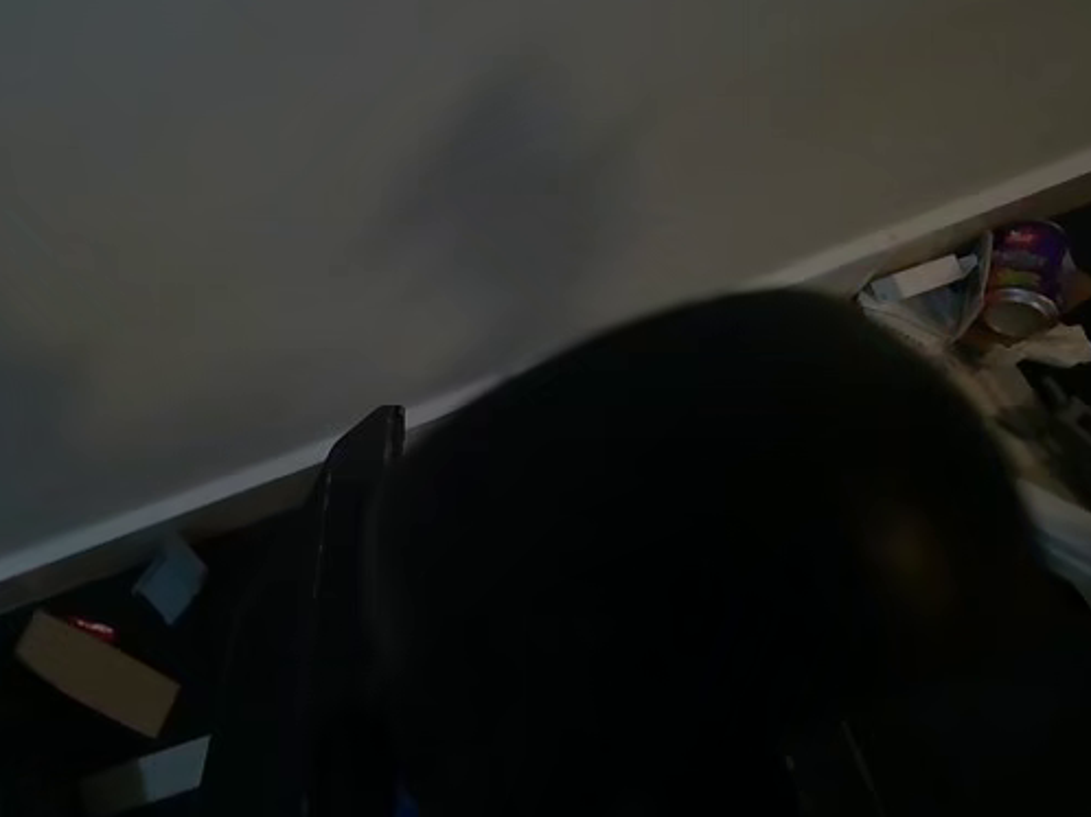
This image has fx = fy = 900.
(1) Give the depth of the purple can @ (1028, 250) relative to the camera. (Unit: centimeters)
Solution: 71.6 cm or so.
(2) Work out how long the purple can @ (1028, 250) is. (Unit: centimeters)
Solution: About 9.9 cm, I think.
